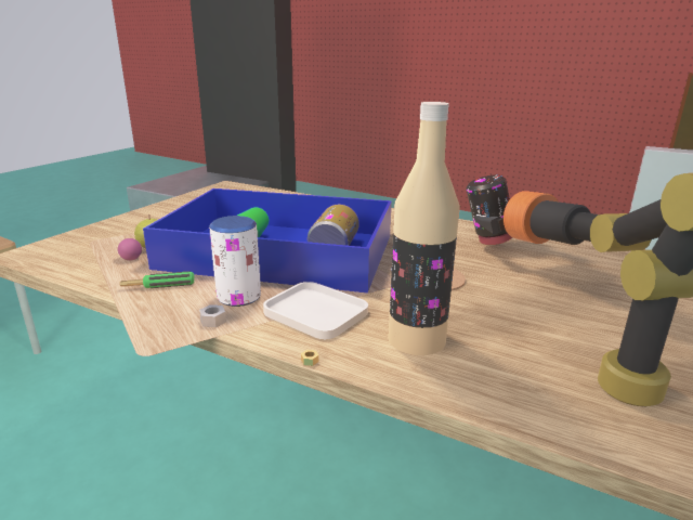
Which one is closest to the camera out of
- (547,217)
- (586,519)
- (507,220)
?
(547,217)

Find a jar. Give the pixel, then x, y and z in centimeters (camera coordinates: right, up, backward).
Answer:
(488, 205), at (25.2, 9.7, -89.2)

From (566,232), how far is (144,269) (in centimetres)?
68.5

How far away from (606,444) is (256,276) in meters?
0.489

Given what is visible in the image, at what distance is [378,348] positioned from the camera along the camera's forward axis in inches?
25.54

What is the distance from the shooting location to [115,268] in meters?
0.868

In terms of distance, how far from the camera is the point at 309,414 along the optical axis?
1678 mm

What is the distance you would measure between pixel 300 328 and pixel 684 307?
1.898ft

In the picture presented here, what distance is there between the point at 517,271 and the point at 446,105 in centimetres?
42.4

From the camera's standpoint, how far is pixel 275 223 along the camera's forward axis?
106.3 cm

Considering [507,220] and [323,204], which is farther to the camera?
[323,204]

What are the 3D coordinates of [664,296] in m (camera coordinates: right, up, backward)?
(0.318, -0.036, -0.504)

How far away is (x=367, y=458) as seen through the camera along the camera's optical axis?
150.2 cm

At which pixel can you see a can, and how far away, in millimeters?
(335, 226), 867 millimeters

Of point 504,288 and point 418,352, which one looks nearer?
point 418,352

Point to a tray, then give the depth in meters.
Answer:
(316, 310), 0.732 meters

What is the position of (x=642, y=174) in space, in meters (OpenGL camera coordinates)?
(1.349, 0.387, -2.295)

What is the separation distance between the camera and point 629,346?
0.545m

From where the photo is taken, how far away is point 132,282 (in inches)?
30.98

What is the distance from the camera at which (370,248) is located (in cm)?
77.9

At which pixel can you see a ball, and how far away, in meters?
(129, 249), 0.876 meters
